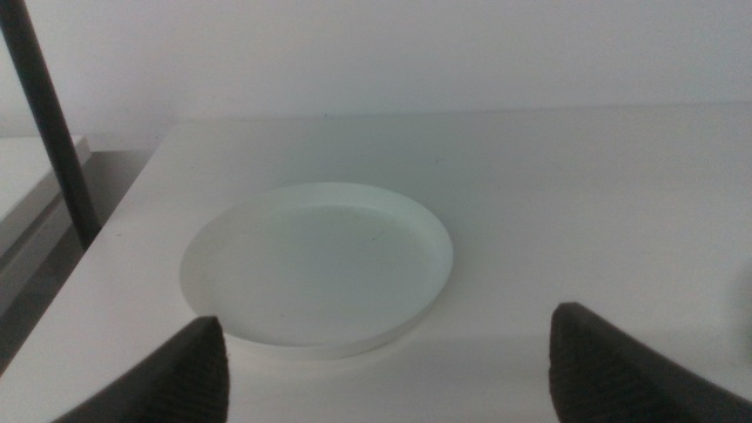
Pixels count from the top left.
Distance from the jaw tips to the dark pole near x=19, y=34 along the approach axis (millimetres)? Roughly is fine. 308 millimeters
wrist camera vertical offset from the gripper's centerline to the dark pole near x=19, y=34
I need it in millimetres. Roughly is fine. 48 millimeters up
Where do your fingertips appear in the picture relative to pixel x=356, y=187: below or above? below
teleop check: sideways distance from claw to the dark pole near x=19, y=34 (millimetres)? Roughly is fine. 260 millimeters to the left
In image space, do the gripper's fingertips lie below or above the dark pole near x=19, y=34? below
